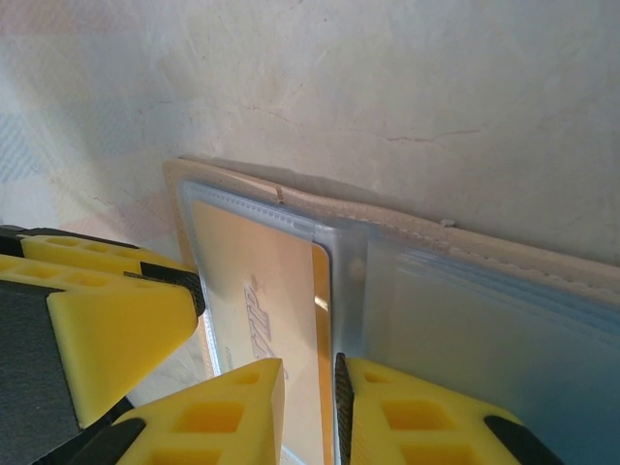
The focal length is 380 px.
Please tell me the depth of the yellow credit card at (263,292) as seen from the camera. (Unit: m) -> Along the camera's viewing axis, the yellow credit card at (263,292) is 0.108 meters out.
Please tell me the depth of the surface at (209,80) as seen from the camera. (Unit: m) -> Along the camera's viewing axis, the surface at (209,80) is 0.102 meters out.
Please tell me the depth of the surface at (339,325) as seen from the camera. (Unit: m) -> Along the camera's viewing axis, the surface at (339,325) is 0.091 meters out.
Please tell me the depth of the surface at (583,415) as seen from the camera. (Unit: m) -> Along the camera's viewing axis, the surface at (583,415) is 0.061 meters out.
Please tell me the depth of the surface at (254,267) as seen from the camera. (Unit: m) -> Along the camera's viewing axis, the surface at (254,267) is 0.107 meters out.
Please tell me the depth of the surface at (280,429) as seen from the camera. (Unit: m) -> Along the camera's viewing axis, the surface at (280,429) is 0.087 meters out.
